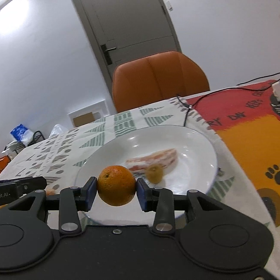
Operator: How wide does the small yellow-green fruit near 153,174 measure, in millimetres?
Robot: Approx. 27 millimetres
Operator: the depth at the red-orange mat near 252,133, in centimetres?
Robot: Approx. 22.9 centimetres
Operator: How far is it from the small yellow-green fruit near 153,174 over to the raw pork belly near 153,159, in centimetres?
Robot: Approx. 3.3 centimetres
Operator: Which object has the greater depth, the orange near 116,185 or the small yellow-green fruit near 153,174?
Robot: The small yellow-green fruit
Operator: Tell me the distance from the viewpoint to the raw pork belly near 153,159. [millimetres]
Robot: Approx. 238 millimetres
